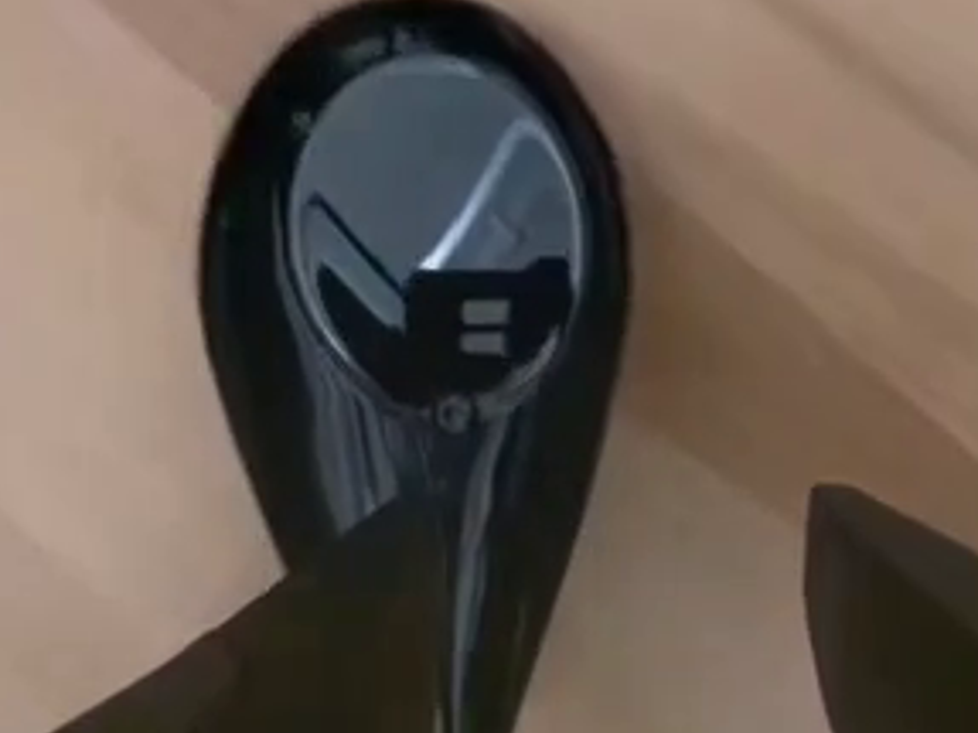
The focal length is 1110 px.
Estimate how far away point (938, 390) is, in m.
0.126
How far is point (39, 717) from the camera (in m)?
0.158
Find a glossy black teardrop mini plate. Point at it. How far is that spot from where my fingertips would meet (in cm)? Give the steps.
Where the fingertips would meet: at (638, 535), depth ≈ 10.9 cm
Glossy black teardrop mini plate: at (414, 274), depth ≈ 12.3 cm
Ahead = object depth − fingertip depth = 12.3 − 10.9 = 1.4 cm
Right of the fingertips ≈ -2.4 cm
Down from the fingertips ≈ -2.7 cm
Distance = √(ahead² + right² + down²) = √(1.4² + (-2.4)² + (-2.7)²) = 3.9 cm
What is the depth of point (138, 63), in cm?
14.2
